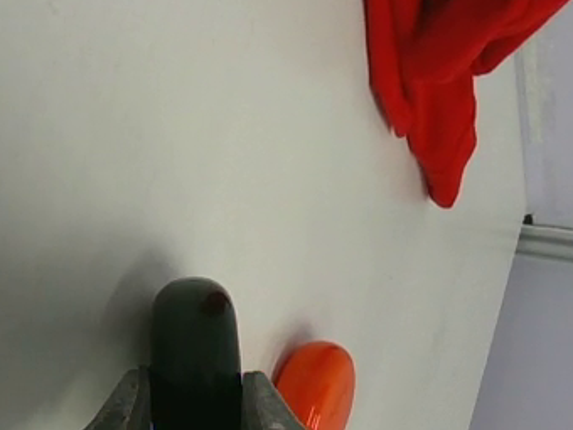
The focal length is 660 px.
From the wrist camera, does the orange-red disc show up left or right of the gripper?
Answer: right
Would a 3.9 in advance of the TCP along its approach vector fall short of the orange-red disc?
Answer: No.
